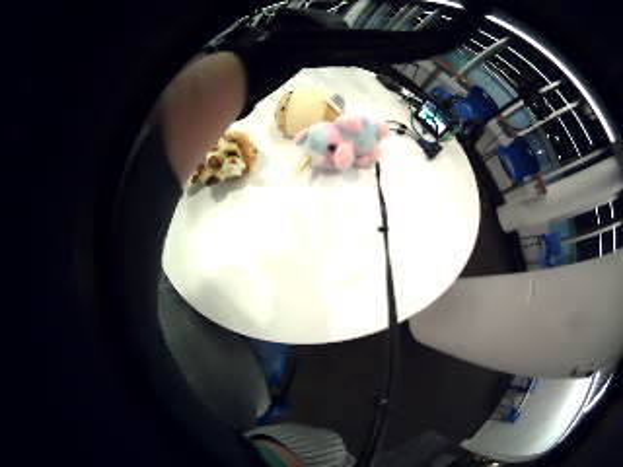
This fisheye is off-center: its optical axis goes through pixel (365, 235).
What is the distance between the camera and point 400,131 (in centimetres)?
38.7
